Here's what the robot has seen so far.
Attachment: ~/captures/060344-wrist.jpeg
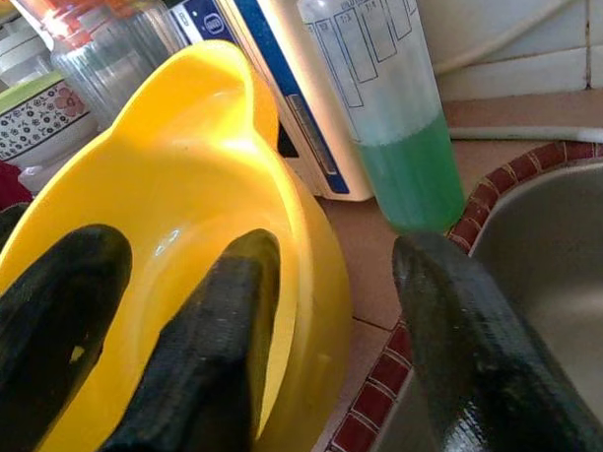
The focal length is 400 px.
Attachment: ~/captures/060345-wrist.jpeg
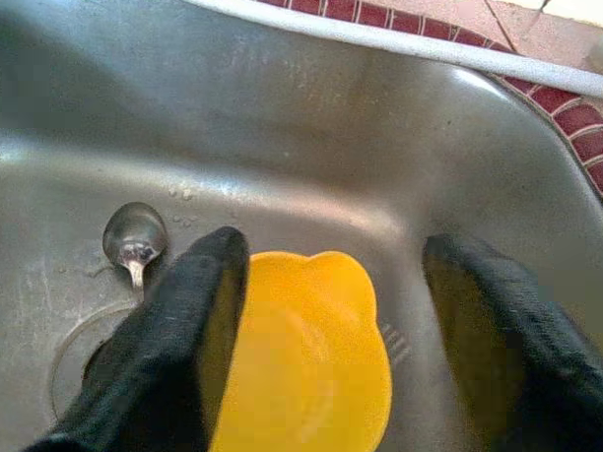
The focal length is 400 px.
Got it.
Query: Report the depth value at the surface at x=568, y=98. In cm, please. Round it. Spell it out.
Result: twenty centimetres
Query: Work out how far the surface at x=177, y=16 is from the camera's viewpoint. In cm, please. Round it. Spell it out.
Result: twenty centimetres
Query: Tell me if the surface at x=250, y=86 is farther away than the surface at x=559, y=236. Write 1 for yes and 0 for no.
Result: 1
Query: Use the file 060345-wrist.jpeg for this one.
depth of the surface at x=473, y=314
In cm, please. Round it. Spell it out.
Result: seven centimetres
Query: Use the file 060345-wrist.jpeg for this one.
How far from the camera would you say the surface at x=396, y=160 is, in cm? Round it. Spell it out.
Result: twenty-six centimetres
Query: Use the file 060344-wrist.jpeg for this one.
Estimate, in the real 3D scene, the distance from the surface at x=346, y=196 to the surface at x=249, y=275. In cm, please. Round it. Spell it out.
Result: twenty-four centimetres
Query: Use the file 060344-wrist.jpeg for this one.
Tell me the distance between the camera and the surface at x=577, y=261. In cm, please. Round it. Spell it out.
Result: thirty-one centimetres
